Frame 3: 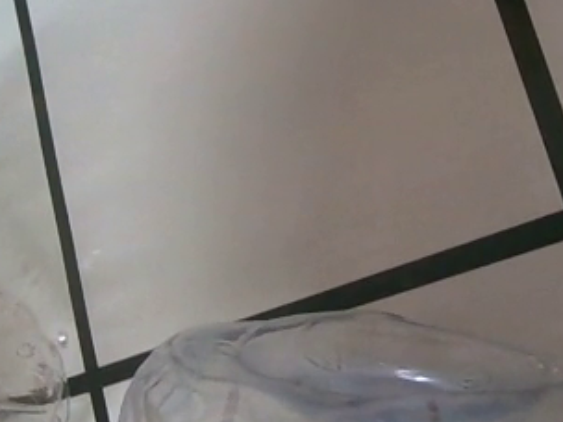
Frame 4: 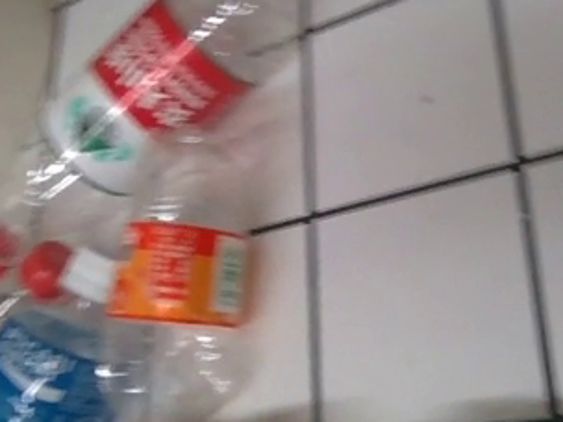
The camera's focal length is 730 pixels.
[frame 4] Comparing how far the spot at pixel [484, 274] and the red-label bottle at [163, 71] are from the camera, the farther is the red-label bottle at [163, 71].
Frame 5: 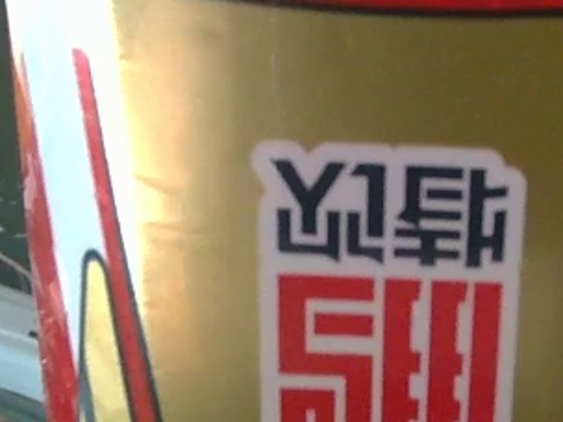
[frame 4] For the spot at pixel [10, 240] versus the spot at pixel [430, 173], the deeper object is the spot at pixel [10, 240].
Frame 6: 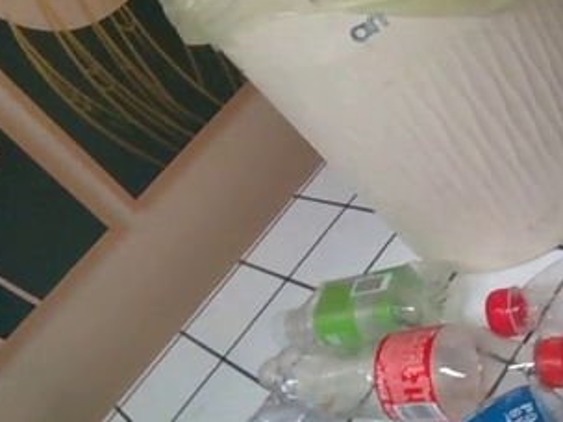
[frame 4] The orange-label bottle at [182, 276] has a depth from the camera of 31.1 centimeters.
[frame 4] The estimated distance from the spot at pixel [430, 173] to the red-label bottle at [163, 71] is 13.3 centimeters.
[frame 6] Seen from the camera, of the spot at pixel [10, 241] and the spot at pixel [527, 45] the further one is the spot at pixel [10, 241].
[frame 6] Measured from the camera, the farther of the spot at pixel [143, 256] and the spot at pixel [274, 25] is the spot at pixel [143, 256].
